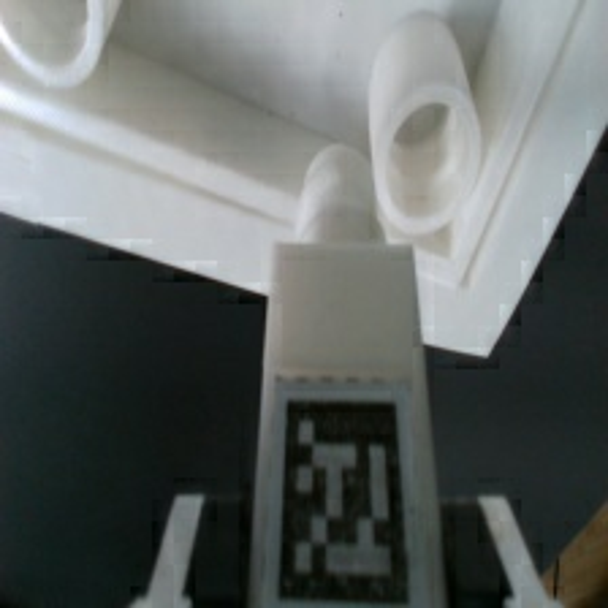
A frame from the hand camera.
- How far off is pixel (560, 427) from whoever took this picture? Roughly is fine. Say it as you would aloud.
- two hundred forty-one millimetres
- Estimate how far pixel (533, 85) lies from pixel (134, 194) in the physical scene. Roughly is fine. Say it as you would aloud.
- one hundred twenty-six millimetres
- Let me know the depth of pixel (183, 430). Roughly is fine. Say it as you would aloud.
- two hundred forty-one millimetres
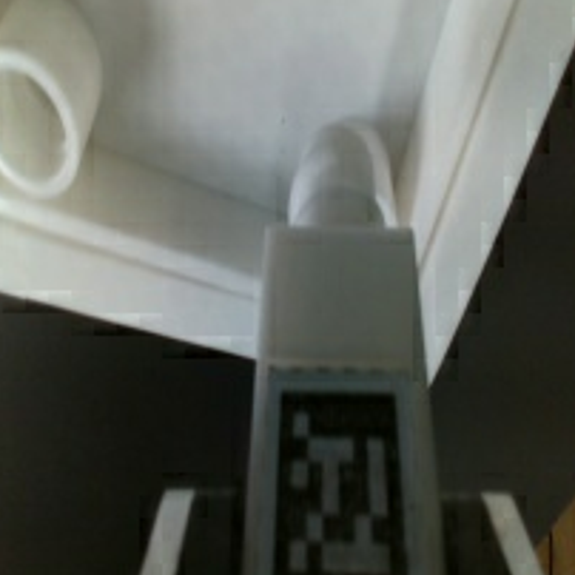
- How far off is pixel (528, 46) from whoever took this picture? Roughly is fine. Say it as you would aloud.
- one hundred thirty-five millimetres
- Estimate how far pixel (394, 24) lies from pixel (493, 52) in the physical scene. Roughly is fine. Say it as you would aloud.
- thirty-seven millimetres
- Let me know the depth of pixel (425, 266). Roughly is fine. Say it as you would aloud.
- one hundred seventy-two millimetres
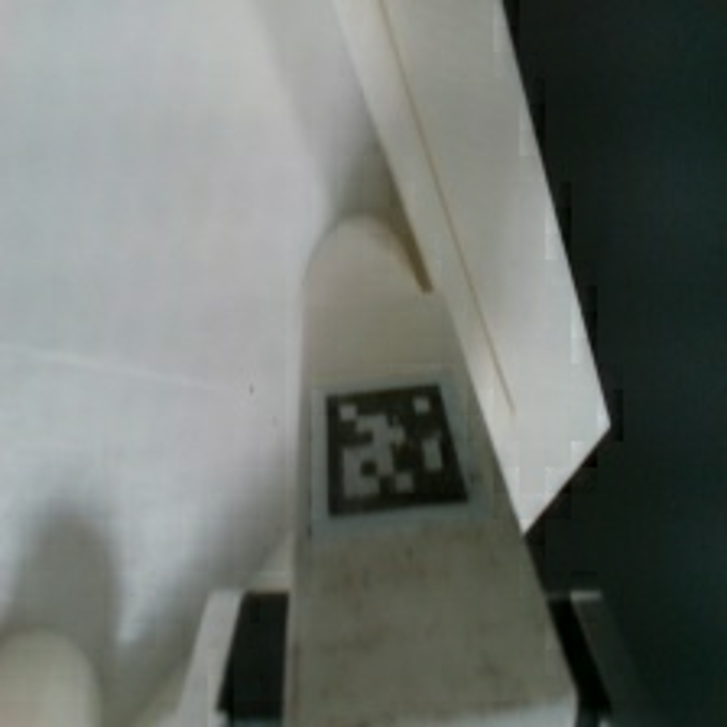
- How far off is pixel (215, 102) from whoever took this picture? Roughly is fine. Say it as you would aloud.
- one hundred twenty-four millimetres
- Estimate how far pixel (407, 37) lies from pixel (215, 102) in the physical scene. Roughly is fine. Say it as you would aloud.
- forty-nine millimetres
- Let me know the depth of pixel (657, 384). Roughly is fine. Say it as you would aloud.
- one hundred sixty-eight millimetres
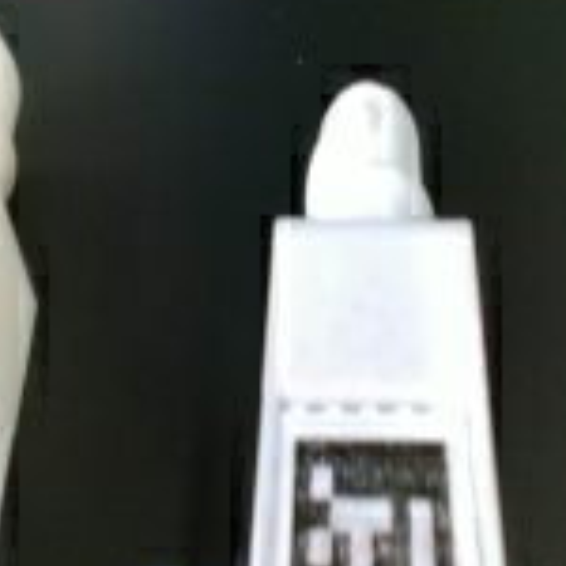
- How far off is pixel (224, 213) from whoever took this picture? Roughly is fine. Say it as you would aloud.
- one hundred thirty-two millimetres
- Estimate how far pixel (371, 1) lies from pixel (360, 50) in the physical scene. Roughly is fine. Say it as you would aloud.
- twelve millimetres
- Let me know the depth of pixel (220, 341). Roughly is fine. Say it as you would aloud.
- one hundred twenty millimetres
